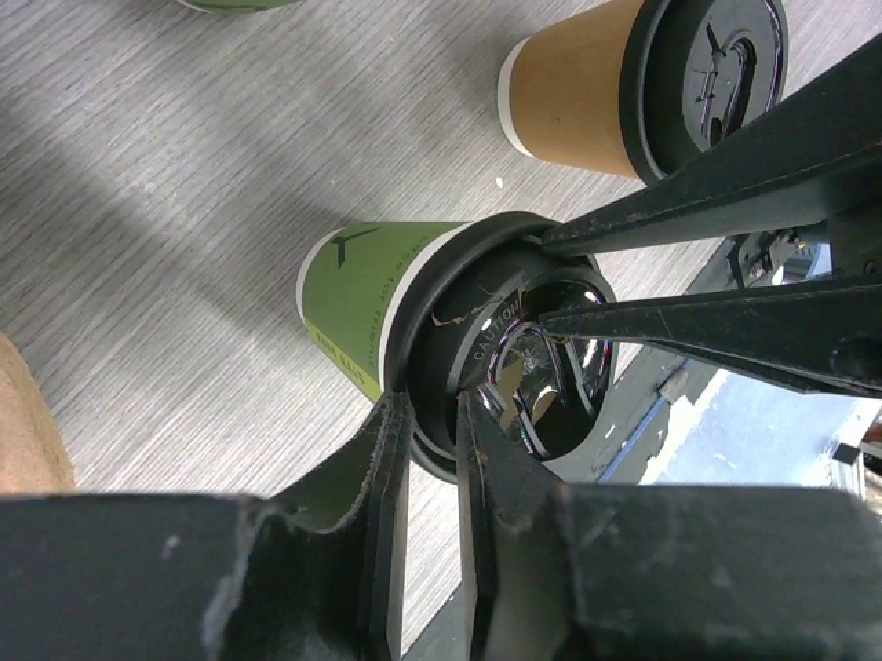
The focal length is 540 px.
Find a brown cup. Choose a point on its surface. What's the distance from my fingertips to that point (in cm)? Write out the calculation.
Where the fingertips would meet: pixel (430, 399), depth ≈ 14.9 cm
Brown cup: pixel (626, 90), depth ≈ 20.0 cm
Forward = object depth - fingertip depth = 20.0 - 14.9 = 5.1 cm
Right of the fingertips ≈ 7.2 cm
Down from the fingertips ≈ -10.9 cm
Straight-line distance = √(forward² + right² + down²) = √(5.1² + 7.2² + (-10.9)²) = 14.0 cm
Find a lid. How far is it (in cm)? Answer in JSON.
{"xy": [706, 61], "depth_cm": 20.0}
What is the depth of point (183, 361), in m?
0.220
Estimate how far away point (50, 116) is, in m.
0.176
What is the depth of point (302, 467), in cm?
26.7
